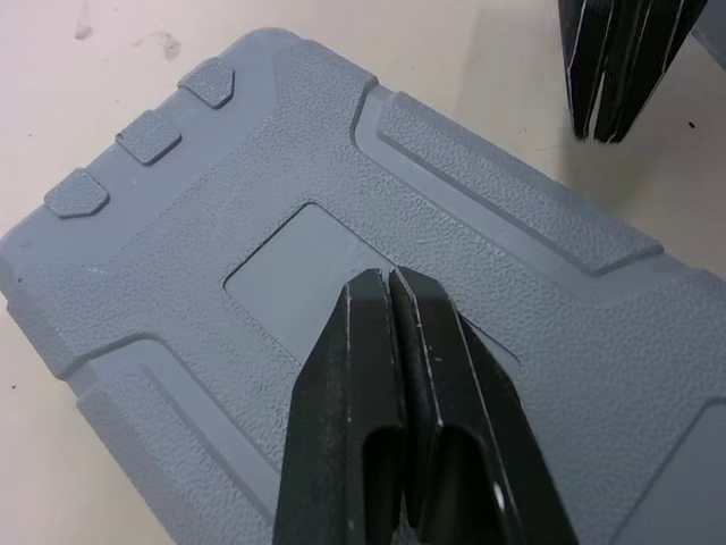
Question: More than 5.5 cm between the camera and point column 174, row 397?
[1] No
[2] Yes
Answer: 2

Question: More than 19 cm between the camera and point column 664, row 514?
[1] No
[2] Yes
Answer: 1

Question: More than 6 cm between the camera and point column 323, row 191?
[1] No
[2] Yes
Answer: 2

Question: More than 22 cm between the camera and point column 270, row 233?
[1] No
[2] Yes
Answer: 1

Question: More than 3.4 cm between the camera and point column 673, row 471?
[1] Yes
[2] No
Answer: 1

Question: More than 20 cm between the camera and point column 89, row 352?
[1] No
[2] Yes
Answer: 1

